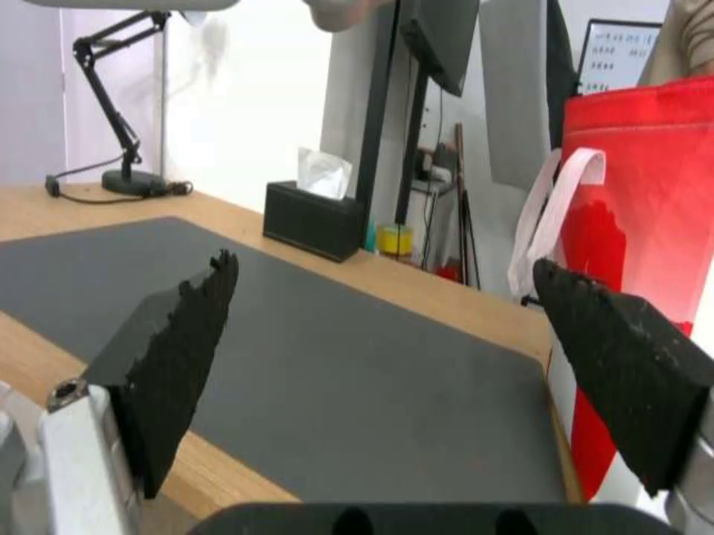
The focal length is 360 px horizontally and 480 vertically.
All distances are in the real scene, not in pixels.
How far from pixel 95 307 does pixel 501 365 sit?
0.574 metres

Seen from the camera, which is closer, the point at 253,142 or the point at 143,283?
the point at 143,283

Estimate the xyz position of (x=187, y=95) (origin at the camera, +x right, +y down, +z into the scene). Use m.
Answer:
(-0.514, -0.393, 1.095)

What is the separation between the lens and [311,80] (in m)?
0.923

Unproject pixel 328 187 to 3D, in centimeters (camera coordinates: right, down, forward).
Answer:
(-6.5, -13.8, 83.6)

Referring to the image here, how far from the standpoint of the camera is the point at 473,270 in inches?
123.81

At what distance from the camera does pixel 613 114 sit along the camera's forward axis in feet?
0.999

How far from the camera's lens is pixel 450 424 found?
16.31 inches

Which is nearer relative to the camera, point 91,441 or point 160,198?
point 91,441

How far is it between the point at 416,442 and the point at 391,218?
1.344 meters

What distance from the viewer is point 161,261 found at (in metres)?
0.618

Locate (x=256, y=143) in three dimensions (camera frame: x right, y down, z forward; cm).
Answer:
(-28.1, -26.1, 101.9)

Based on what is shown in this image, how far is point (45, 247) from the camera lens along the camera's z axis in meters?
0.574

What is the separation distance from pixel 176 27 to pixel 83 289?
0.814 metres

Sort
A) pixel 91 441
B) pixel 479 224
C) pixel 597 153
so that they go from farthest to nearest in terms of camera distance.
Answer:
pixel 479 224, pixel 597 153, pixel 91 441

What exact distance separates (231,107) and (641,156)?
3.253 ft

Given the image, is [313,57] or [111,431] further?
[313,57]

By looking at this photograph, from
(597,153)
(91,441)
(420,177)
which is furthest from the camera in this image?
(420,177)

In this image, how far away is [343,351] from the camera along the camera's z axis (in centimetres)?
49.7

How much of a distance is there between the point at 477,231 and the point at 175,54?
2.549 m

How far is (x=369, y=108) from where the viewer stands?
1021mm

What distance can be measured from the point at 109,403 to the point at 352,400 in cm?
36.2

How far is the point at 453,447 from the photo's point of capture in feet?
1.267
